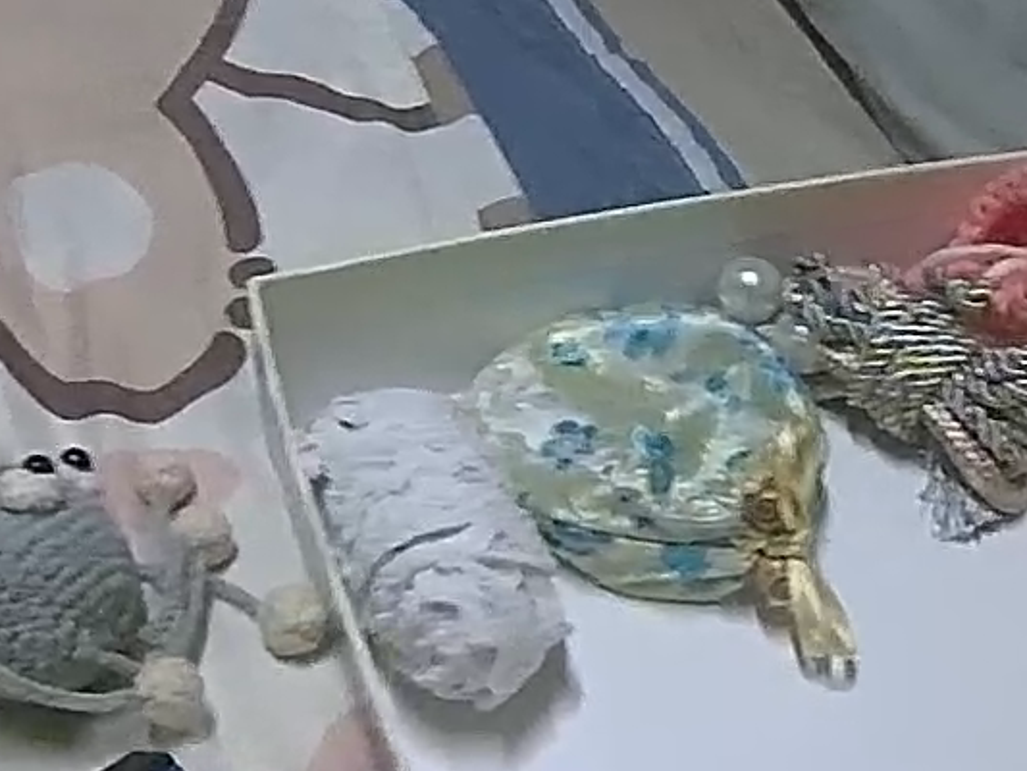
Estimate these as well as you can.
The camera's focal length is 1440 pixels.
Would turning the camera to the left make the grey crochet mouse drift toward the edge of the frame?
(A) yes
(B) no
(B) no
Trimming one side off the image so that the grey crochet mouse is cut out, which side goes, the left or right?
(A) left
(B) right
(A) left
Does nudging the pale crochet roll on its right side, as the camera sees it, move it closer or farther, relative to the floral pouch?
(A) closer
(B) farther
(B) farther
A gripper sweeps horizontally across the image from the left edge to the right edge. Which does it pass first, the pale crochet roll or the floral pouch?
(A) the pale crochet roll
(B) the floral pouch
(A) the pale crochet roll
